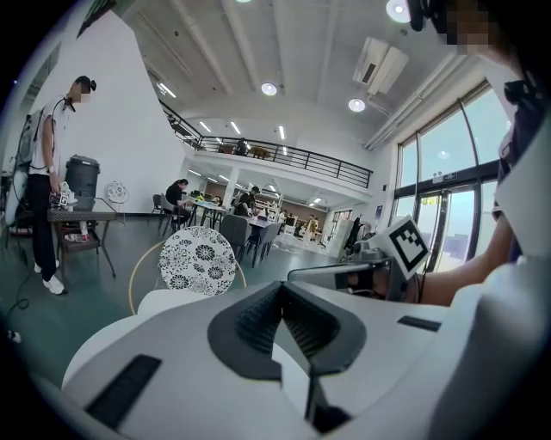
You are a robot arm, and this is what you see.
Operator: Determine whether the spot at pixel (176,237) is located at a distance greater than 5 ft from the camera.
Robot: No.
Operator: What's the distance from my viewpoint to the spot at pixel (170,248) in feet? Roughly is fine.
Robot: 2 ft.
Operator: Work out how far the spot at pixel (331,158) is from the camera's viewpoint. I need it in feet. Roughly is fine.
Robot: Around 14 ft.
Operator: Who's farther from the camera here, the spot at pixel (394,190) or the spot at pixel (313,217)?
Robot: That's the spot at pixel (313,217).
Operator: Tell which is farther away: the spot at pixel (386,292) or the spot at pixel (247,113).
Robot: The spot at pixel (247,113), I'd say.
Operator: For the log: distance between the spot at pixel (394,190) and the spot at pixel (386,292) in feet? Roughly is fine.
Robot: Roughly 16 ft.
